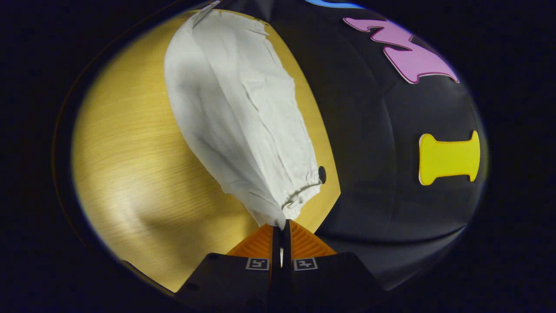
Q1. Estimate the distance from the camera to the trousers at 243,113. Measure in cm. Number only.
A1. 18.5

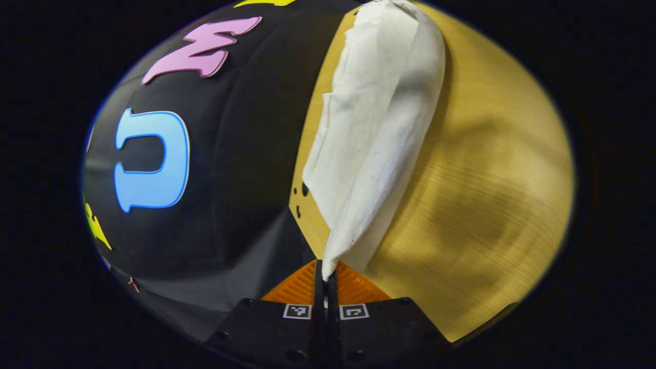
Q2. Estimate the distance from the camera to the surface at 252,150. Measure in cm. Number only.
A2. 45.1

